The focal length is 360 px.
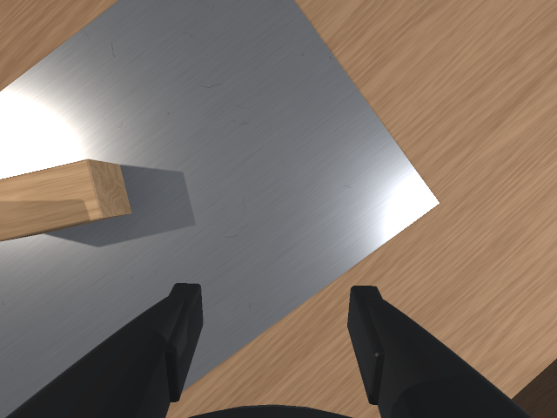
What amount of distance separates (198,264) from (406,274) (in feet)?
0.613

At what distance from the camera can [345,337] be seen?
32.8 centimetres

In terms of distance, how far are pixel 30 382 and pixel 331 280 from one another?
0.287m

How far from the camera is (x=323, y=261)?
0.323 meters

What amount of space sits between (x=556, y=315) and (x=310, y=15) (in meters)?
0.348

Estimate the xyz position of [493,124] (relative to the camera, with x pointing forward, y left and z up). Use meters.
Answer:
(0.320, -0.191, 0.075)

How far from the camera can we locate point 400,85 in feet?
1.041

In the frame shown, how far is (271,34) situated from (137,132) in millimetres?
145

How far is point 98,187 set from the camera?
26.9cm

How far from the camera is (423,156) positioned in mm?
321

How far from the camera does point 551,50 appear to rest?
0.317 meters

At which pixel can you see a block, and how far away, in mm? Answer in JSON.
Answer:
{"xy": [61, 198], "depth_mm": 263}

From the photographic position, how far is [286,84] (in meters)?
0.315

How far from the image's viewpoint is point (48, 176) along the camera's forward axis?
262mm

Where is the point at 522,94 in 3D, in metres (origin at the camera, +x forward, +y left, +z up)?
(0.319, -0.215, 0.101)
